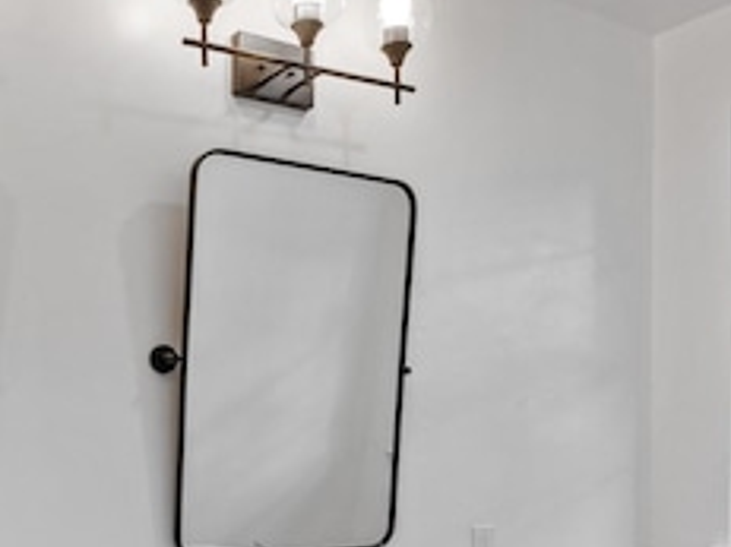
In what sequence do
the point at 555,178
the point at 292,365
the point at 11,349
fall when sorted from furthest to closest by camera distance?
1. the point at 555,178
2. the point at 292,365
3. the point at 11,349

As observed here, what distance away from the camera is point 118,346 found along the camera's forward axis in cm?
162

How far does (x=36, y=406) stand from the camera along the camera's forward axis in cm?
151

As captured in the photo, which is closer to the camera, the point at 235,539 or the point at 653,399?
the point at 235,539

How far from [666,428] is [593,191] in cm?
66

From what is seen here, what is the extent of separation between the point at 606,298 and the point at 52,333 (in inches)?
59.8

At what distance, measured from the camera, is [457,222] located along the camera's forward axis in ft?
7.24

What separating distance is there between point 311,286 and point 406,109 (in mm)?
508

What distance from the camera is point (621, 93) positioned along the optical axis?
263 cm

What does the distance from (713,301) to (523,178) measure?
59 cm

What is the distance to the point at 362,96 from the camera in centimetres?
206

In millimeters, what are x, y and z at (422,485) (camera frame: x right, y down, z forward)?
(124, 487, 2030)

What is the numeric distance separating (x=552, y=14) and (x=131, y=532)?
5.53ft

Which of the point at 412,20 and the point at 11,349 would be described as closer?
the point at 11,349

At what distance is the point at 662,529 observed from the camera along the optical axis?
2.47m

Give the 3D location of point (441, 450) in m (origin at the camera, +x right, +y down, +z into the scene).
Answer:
(0.17, 0.42, 2.08)

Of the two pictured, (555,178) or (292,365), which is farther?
(555,178)

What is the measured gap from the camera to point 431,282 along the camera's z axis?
7.01 ft

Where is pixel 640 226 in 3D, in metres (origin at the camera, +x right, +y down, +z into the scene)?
(0.73, -0.11, 2.62)

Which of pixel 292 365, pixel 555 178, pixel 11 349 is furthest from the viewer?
pixel 555 178

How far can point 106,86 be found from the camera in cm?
168

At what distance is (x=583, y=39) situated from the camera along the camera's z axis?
2556 millimetres

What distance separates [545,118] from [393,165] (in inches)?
20.8
